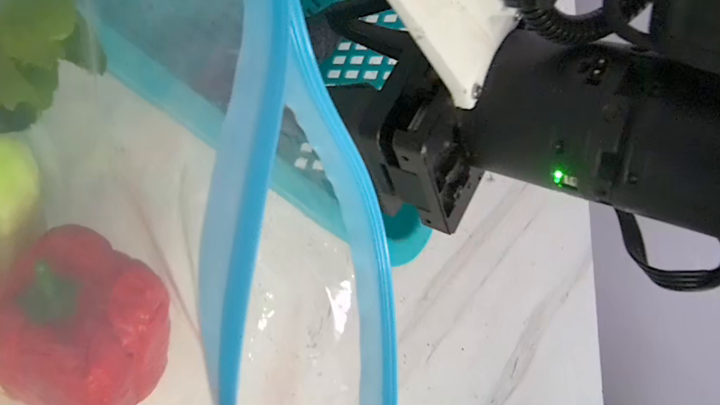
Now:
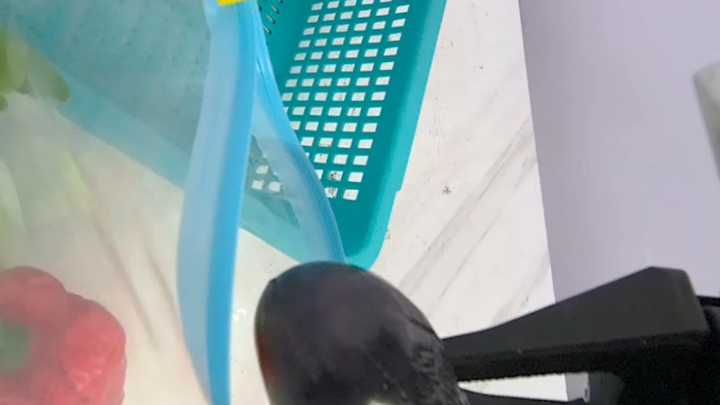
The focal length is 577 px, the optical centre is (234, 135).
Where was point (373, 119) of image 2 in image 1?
hidden
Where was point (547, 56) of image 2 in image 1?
hidden
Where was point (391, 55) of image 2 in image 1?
hidden
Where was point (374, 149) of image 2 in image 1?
hidden
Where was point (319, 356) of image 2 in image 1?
moved
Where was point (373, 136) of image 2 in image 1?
hidden
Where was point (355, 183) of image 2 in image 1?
hidden
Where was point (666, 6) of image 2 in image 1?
out of view
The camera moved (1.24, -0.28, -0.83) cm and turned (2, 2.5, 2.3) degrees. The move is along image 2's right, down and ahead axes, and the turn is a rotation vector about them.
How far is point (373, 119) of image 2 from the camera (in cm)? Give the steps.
In image 1: hidden, so can't triangulate
Depth by eye ≈ 35.5 cm
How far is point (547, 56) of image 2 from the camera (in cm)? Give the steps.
In image 1: hidden, so can't triangulate
Depth by eye ≈ 69.9 cm
